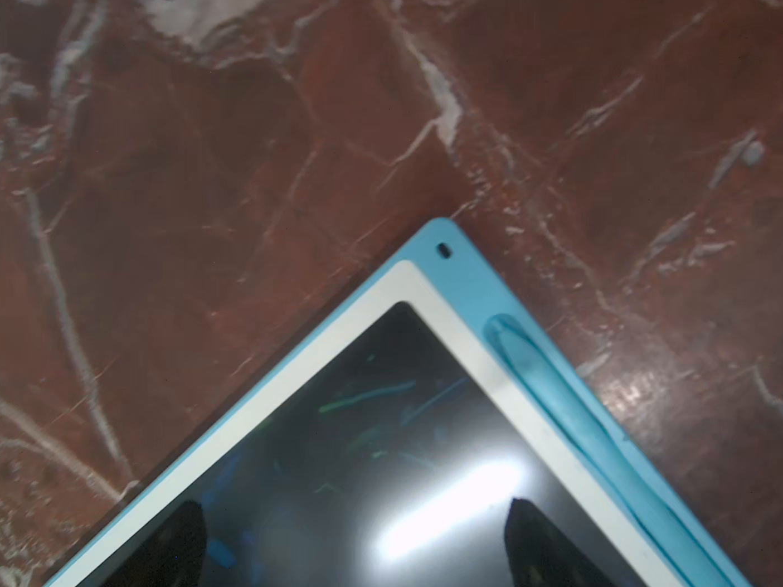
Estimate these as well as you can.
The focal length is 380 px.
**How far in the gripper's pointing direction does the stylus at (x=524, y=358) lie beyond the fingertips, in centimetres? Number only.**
3.5

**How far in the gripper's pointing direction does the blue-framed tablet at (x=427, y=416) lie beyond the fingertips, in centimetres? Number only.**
3.8

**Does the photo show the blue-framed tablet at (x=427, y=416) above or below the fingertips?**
Above.

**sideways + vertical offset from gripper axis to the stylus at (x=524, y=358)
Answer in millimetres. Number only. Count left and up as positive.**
[-52, 23]

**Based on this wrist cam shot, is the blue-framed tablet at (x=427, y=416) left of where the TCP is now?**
No.

